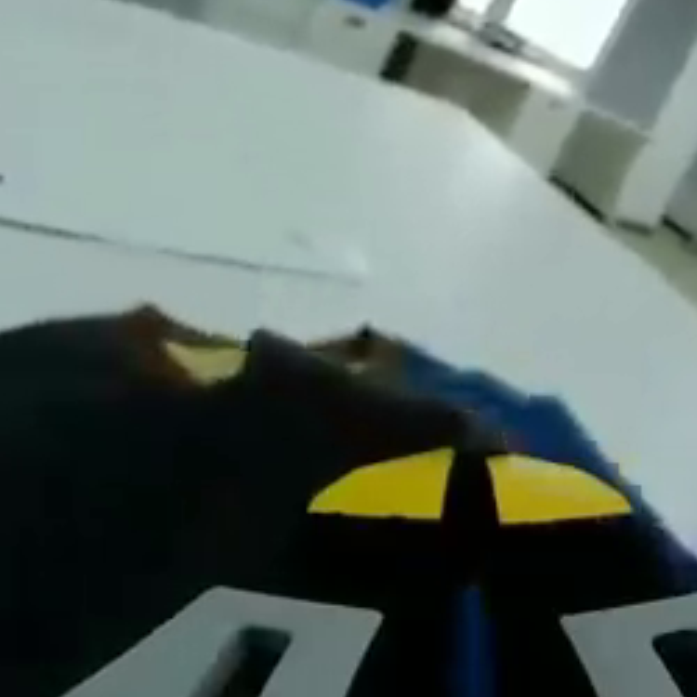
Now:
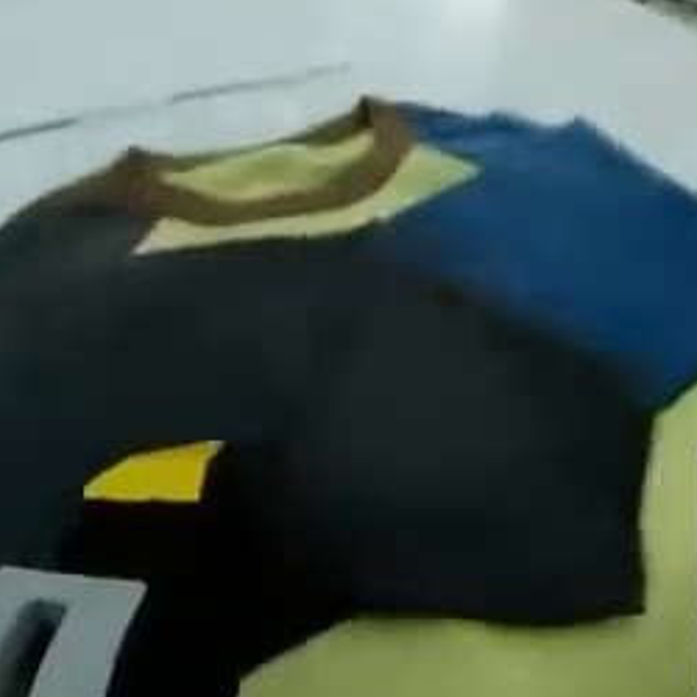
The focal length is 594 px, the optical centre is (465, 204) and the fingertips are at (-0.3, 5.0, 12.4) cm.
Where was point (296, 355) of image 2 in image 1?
[244, 582]
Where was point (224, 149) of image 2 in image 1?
[224, 336]
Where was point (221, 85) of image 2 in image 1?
[237, 258]
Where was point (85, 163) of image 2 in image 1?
[92, 297]
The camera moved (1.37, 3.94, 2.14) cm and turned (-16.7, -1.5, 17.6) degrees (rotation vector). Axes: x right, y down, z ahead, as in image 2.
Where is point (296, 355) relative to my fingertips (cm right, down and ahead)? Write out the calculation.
Same point in image 1: (244, 582)
Lens distortion: too large to triangulate
Estimated depth: about 15.8 cm
Right of the camera: about -4.7 cm
Down from the camera: about 4.2 cm
Offset = (right, down, depth) - fingertips = (-4.7, 4.2, 15.8) - (-0.3, 5.0, 12.4) = (-4.4, -0.8, 3.4) cm
Between the fingers? no
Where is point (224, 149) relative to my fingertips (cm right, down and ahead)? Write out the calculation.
Same point in image 1: (224, 336)
Lens distortion: too large to triangulate
Estimated depth: about 24.7 cm
Right of the camera: about -10.7 cm
Down from the camera: about -2.5 cm
Offset = (right, down, depth) - fingertips = (-10.7, -2.5, 24.7) - (-0.3, 5.0, 12.4) = (-10.4, -7.5, 12.3) cm
Between the fingers? no
